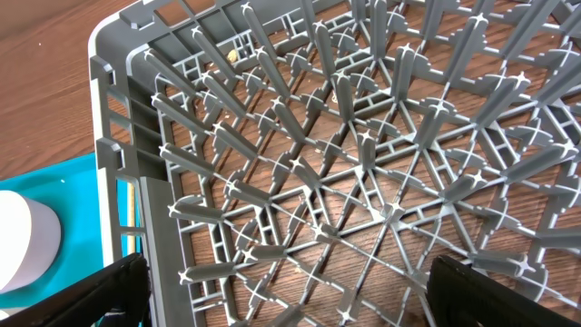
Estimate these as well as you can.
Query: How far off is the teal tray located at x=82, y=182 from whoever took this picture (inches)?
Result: 15.0 inches
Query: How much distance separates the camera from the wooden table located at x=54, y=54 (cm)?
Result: 47.3 centimeters
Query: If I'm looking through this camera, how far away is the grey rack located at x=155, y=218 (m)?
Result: 0.282 meters
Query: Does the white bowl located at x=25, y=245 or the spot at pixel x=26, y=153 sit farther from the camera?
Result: the spot at pixel x=26, y=153
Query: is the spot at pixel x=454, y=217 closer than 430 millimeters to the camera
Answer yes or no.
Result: yes
